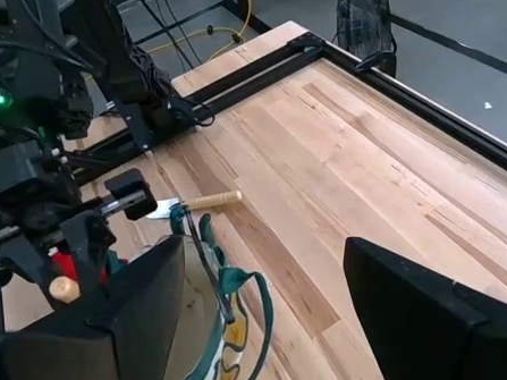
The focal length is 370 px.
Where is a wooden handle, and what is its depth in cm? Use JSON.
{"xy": [64, 288], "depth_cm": 27.6}
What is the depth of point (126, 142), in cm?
72.9
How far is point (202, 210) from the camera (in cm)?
58.9
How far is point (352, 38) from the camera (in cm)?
168.6
